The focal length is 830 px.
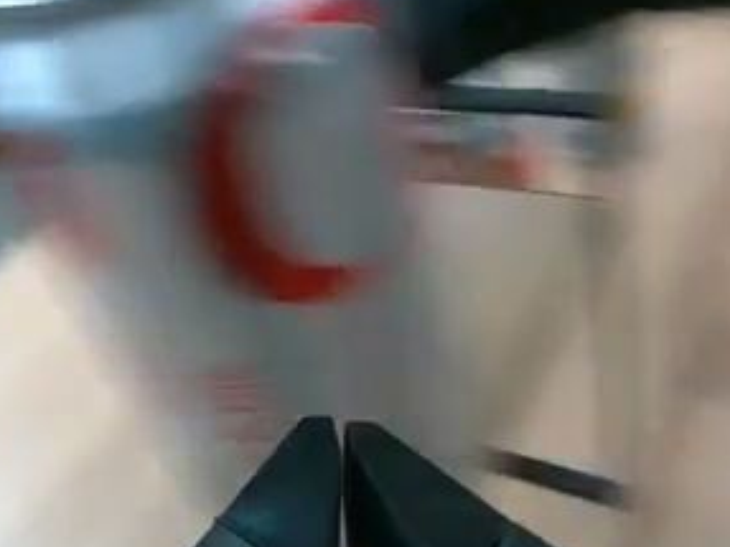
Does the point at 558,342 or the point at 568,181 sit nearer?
the point at 558,342

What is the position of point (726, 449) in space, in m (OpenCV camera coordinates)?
(0.140, 0.070, 0.340)

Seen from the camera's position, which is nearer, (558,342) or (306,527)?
(306,527)

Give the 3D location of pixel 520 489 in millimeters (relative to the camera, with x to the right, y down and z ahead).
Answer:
(62, 89, 343)

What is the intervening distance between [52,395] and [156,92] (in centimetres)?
14.1

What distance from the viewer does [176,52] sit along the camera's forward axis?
11.5 centimetres

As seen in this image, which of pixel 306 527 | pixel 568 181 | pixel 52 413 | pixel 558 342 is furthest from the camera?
pixel 568 181

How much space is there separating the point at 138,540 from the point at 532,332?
26.2 cm

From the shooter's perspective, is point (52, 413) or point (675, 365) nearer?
point (52, 413)

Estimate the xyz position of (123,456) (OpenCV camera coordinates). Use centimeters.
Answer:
(-6.2, 4.7, 20.4)

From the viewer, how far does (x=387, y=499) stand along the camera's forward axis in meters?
0.080

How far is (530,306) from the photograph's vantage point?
1.381ft

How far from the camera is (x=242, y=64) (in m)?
0.119

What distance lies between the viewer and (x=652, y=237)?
0.441 metres

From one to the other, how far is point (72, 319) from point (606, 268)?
10.92 inches

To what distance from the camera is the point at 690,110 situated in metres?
0.515

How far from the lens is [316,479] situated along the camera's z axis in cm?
8.4

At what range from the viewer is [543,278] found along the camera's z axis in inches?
17.07

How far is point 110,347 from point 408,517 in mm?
180

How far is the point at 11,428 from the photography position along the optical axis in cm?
22.1

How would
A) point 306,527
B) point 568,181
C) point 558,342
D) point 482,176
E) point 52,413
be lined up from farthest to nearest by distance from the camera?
point 568,181 > point 558,342 > point 482,176 > point 52,413 > point 306,527

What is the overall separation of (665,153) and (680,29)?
0.143m

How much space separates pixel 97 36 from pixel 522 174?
0.273 meters
